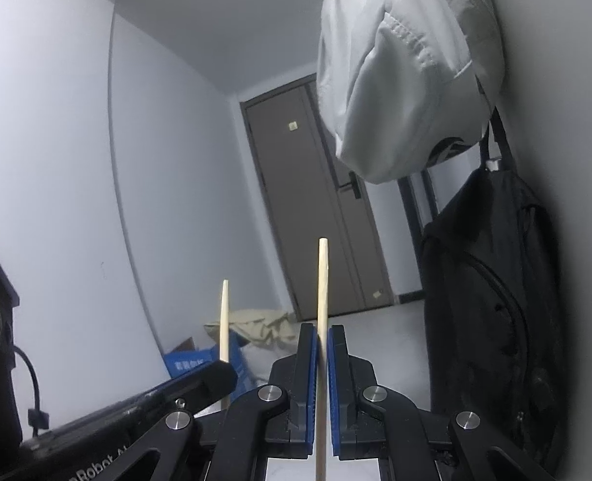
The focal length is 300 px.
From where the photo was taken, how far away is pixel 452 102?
16.8 cm

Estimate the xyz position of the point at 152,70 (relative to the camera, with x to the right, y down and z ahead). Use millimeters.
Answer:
(-868, -1006, 1418)

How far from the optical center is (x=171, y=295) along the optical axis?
4.111 ft

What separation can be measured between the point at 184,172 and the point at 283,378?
5.416 feet

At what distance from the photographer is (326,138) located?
6.769 feet

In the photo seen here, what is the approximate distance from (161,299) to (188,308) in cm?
17.4

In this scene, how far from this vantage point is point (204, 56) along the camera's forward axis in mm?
1807

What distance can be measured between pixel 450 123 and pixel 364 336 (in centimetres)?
158.8

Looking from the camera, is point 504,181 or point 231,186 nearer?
point 504,181

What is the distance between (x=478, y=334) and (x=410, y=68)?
0.205m

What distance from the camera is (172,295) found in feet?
4.129

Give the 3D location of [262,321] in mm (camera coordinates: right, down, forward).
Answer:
(-155, 360, 1303)

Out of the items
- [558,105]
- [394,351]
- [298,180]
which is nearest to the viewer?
[558,105]

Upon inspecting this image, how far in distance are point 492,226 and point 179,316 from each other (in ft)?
4.252

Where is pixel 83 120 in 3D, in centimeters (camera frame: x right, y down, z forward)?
(-90.3, -50.8, 94.4)

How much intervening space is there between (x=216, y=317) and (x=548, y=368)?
1.496 metres

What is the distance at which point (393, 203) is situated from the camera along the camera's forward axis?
1.940 m

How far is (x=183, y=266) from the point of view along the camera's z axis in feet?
4.534

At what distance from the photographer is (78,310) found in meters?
0.795

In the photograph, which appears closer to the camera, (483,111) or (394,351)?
(483,111)

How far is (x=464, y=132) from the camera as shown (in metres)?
0.213

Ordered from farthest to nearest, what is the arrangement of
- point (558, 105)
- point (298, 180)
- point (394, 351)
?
point (298, 180) → point (394, 351) → point (558, 105)
